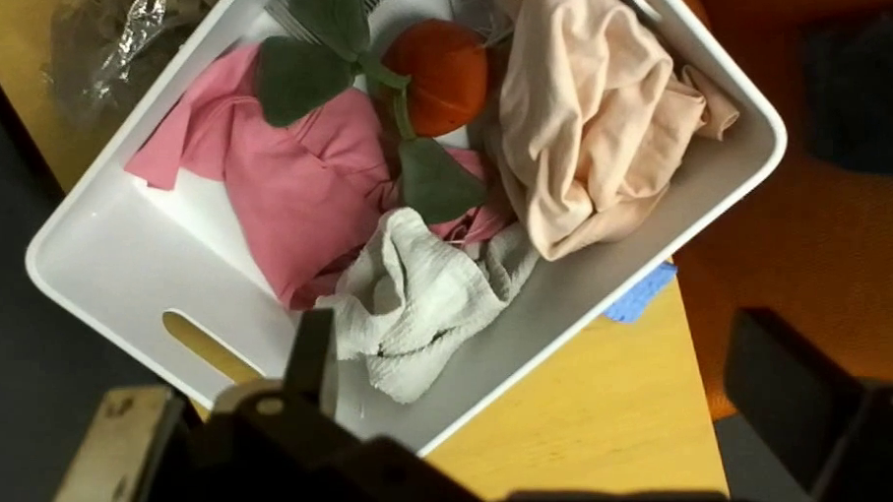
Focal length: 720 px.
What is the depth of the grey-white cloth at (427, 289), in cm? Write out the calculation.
True size: about 10.3 cm
Endpoints: (368, 244), (480, 331)
Size in the image = sqrt((480 - 368)^2 + (331 - 244)^2) = 142 px
Depth = focal length * true size / size in the image = 720 * 10.3 / 142 = 52.2 cm
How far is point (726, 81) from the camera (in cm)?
41.4
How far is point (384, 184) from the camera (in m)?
0.560
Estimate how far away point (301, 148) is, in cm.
55.1
